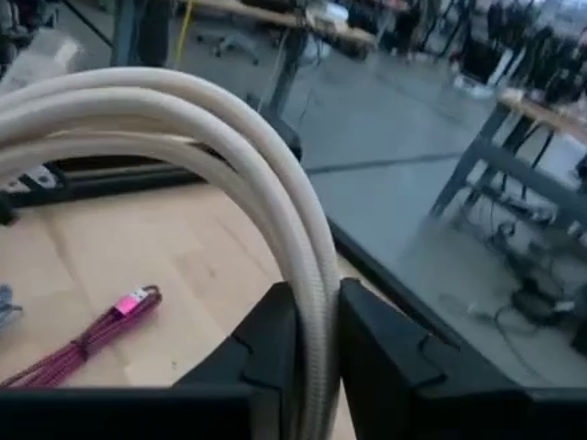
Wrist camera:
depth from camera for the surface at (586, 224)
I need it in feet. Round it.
8 feet

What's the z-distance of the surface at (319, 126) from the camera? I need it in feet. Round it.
11 feet

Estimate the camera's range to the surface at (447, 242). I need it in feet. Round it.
9 feet

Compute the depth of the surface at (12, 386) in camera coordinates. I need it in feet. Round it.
1 foot

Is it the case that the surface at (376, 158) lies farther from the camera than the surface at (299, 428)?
Yes

